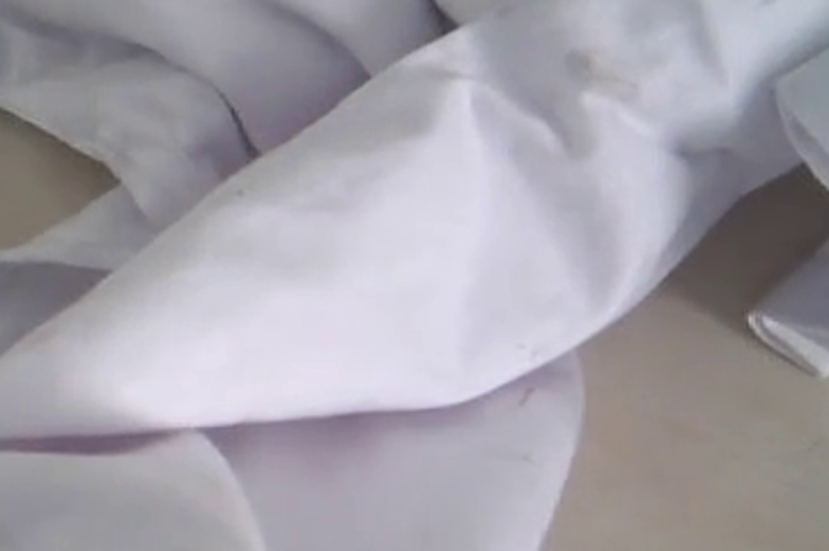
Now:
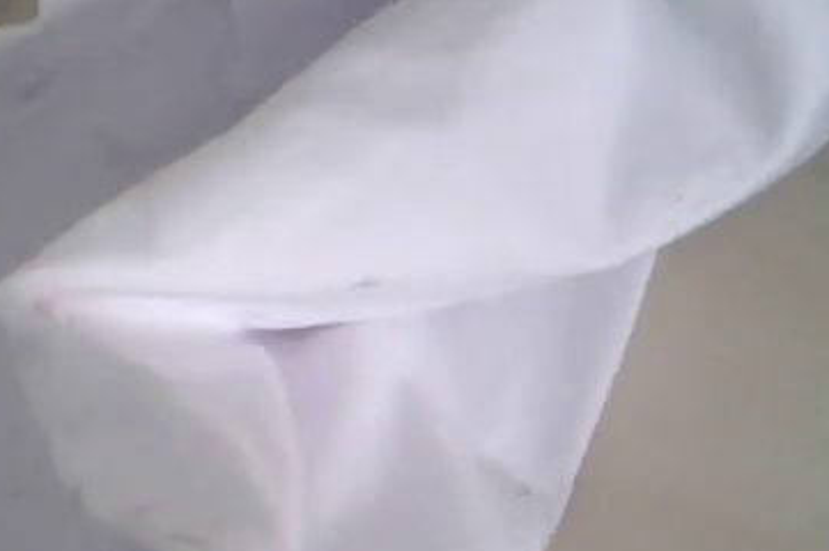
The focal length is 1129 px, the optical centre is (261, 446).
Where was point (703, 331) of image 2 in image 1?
[575, 511]
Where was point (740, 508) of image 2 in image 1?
out of view
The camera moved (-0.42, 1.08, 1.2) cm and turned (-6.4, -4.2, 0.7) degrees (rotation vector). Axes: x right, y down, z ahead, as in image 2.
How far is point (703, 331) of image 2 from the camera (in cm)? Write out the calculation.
In image 1: (575, 511)
Lens distortion: small
Without the rotation = (575, 511) rotated by (6.4, 4.2, -0.7) degrees = (666, 380)
Parallax in y = 380 - 331 = 49 px
Pixels from centre = 380 - 446 = -66 px
Depth = (focal length * move down - pixels from centre * move ahead) / parallax = (1129 * 1.08 - (-66) * 1.2) / 49 = (1219.32 - (-79.2)) / 49 = 1298.52 / 49 = 26.5 cm
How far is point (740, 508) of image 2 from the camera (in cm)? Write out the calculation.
In image 1: out of view, so can't triangulate
Depth: about 26.7 cm
